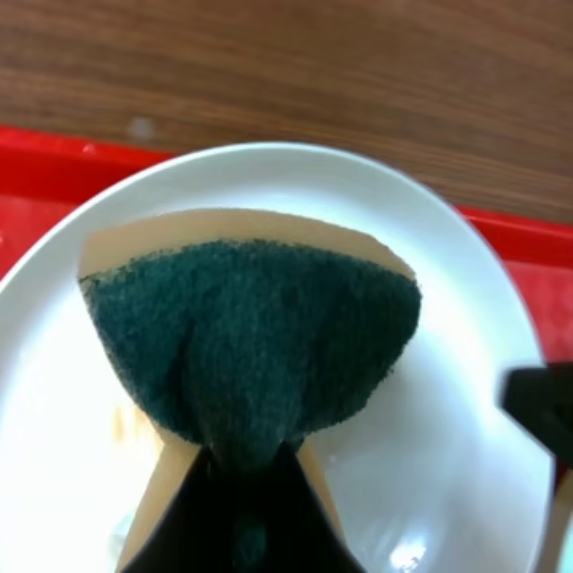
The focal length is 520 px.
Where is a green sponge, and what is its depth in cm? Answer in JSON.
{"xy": [257, 328], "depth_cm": 7.4}
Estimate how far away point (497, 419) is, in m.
0.184
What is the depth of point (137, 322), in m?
0.072
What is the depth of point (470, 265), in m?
0.172
